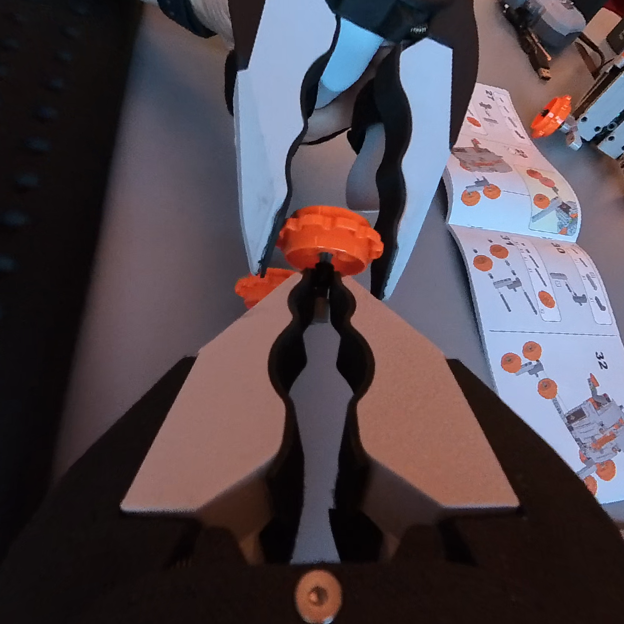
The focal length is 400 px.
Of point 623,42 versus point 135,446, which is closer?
point 135,446

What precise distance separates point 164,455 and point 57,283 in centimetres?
12.4

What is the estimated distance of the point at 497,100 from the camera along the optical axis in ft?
1.247

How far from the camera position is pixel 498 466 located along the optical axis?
2.72 inches

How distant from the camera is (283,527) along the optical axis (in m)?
0.165

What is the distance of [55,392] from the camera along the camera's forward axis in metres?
0.154

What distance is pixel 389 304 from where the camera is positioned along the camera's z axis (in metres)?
0.234

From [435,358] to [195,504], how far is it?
0.196 feet

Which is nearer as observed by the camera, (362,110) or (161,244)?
(362,110)

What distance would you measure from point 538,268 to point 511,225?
0.039 metres

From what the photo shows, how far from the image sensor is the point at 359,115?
0.187 m

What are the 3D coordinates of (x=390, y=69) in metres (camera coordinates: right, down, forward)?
(0.029, -0.090, 0.150)

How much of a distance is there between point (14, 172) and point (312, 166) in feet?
0.522

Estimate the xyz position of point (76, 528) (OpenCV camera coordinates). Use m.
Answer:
(-0.036, 0.033, 0.062)

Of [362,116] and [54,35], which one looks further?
[54,35]

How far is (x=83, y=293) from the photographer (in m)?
0.178

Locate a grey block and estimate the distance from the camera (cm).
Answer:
[541, 2], 45.9 cm

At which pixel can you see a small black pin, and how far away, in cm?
(321,296), 14.0 cm

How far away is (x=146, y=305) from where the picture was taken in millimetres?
189
